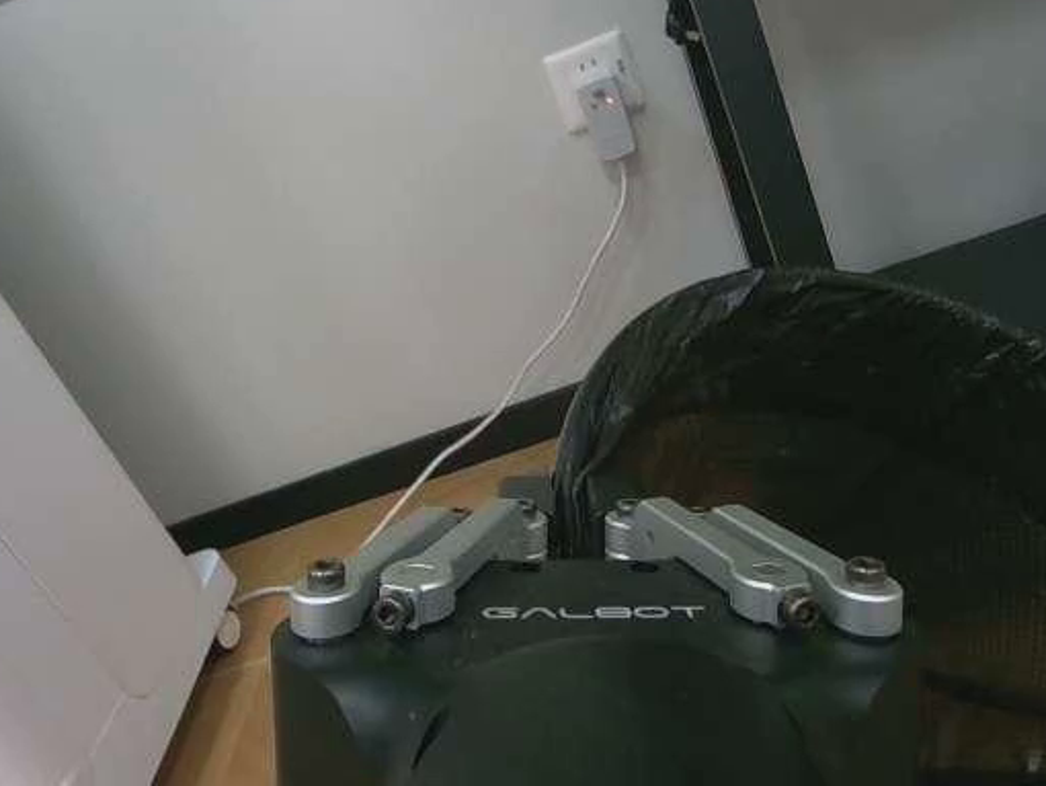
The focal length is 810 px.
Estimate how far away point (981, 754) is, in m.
0.275
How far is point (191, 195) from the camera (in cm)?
89.1
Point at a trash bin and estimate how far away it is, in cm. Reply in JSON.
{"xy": [907, 431], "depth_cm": 31.3}
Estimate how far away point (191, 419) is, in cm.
100.7
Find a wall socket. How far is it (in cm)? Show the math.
Position in the image: (601, 56)
Endpoints: (555, 95), (632, 66)
Size in pixels = sqrt((632 - 555)^2 + (95 - 66)^2) = 82 px
Real size: about 8.5 cm
Depth = focal length * real size / size in pixels = 810 * 8.5 / 82 = 84.0 cm
